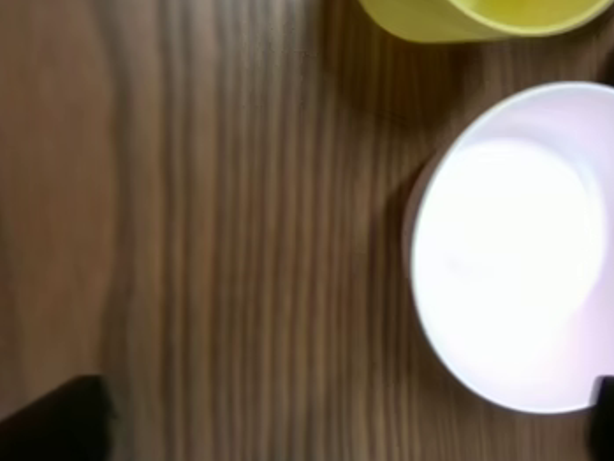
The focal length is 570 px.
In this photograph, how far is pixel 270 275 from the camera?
228 millimetres

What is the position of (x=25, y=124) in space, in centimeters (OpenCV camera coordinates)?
(-9.8, -3.8, 20.7)

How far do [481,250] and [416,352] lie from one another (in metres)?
0.052

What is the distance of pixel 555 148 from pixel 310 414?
0.152 m

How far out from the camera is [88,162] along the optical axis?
212 millimetres

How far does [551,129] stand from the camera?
0.226m

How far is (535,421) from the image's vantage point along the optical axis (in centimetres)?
25.7

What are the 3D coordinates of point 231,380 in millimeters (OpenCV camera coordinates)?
(-29, 59, 232)

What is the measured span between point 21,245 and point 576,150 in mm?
220

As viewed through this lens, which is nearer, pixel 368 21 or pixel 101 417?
pixel 101 417

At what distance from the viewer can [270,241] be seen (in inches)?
8.91

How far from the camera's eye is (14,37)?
0.662 feet

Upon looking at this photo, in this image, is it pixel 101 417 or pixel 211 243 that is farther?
pixel 211 243

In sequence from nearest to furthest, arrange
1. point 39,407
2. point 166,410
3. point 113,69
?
point 39,407
point 113,69
point 166,410

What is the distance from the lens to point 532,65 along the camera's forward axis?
232mm

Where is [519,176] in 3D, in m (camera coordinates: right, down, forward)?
(0.091, -0.023, 0.237)

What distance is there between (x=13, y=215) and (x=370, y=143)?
133mm

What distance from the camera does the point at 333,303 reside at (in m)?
0.234

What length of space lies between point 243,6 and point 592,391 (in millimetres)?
194

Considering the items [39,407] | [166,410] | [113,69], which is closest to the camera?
[39,407]

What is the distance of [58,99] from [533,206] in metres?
0.192

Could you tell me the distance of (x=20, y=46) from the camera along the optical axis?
7.97 inches

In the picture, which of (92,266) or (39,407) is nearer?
(39,407)
